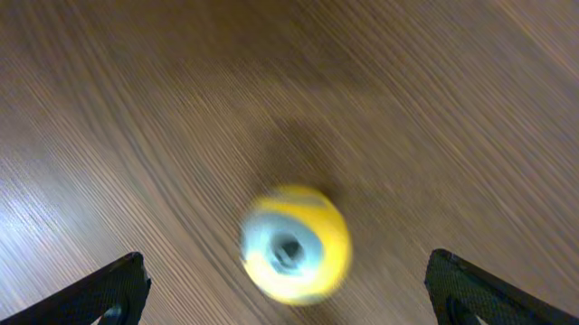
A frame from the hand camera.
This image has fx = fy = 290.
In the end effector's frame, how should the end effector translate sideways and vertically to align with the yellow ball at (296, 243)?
0.1 in to the right, 0.9 in down
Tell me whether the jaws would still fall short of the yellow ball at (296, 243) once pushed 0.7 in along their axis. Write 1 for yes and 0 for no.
1
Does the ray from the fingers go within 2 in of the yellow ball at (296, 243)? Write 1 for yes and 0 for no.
1
